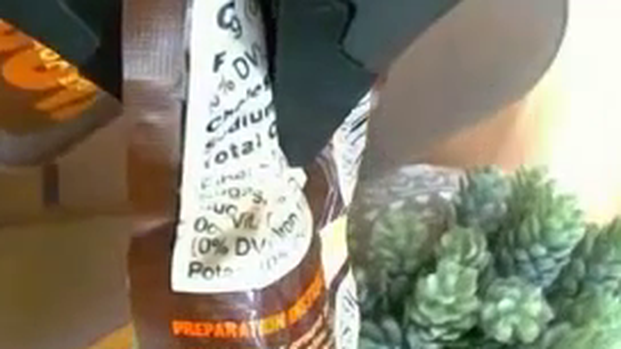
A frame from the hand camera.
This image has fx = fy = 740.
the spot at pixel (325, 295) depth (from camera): 11.2 centimetres
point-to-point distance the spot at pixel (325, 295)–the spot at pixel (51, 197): 19.2 centimetres
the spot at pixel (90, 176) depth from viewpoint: 27.7 centimetres
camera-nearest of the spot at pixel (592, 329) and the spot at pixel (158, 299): the spot at pixel (158, 299)
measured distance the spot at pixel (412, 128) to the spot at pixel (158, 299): 11.4 centimetres
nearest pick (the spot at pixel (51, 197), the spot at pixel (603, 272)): the spot at pixel (603, 272)
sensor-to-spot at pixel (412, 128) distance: 19.6 centimetres
